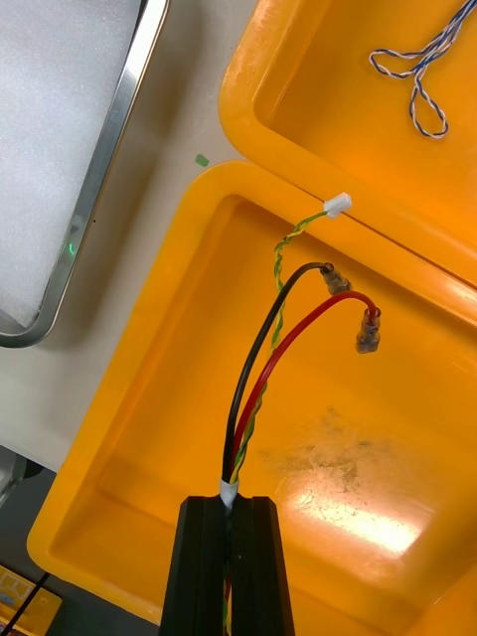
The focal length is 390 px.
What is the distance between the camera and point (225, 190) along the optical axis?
0.18 metres

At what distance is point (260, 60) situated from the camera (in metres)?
0.16

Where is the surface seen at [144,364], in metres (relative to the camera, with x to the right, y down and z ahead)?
(-0.048, 0.026, 0.221)

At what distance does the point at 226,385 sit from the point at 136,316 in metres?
0.10

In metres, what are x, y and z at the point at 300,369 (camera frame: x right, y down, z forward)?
(0.049, 0.036, 0.272)

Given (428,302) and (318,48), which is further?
(318,48)

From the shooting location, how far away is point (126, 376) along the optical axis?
0.22 metres

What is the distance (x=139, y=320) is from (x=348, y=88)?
6.74 inches

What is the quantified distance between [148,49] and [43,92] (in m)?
0.08

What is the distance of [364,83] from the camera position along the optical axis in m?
0.21

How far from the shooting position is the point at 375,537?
0.31 m

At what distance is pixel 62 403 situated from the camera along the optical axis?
1.016ft

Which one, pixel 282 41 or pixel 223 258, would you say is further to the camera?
pixel 223 258

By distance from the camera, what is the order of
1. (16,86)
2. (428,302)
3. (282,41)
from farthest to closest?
(16,86)
(428,302)
(282,41)

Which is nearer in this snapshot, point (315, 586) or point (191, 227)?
point (191, 227)

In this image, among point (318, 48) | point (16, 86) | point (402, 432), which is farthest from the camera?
point (402, 432)

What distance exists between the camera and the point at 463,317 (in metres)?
0.19

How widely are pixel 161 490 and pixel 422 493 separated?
0.669ft

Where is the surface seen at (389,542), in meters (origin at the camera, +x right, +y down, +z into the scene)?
(0.127, 0.180, 0.311)

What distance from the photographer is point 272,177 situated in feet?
0.57

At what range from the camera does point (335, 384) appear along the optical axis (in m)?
0.27

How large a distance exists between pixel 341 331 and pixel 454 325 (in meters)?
0.07

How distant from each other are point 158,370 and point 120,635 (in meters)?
1.82
